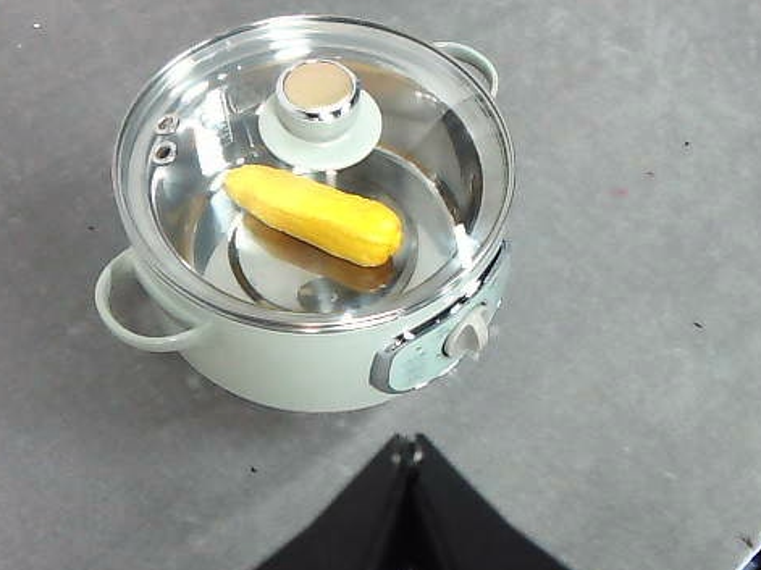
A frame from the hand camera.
How wide should I open the fingers to get around the round sage-green electric pot located at (302, 364)?
A. 0.111m
B. 0.231m
-> B
Given the round sage-green electric pot located at (302, 364) and the grey desk located at (687, 165), return the one farther from the camera.
A. the grey desk
B. the round sage-green electric pot
-> A
Quick check: how far is the grey desk located at (687, 165) from the round sage-green electric pot located at (302, 364)?
A. 0.403m
B. 0.186m
-> A
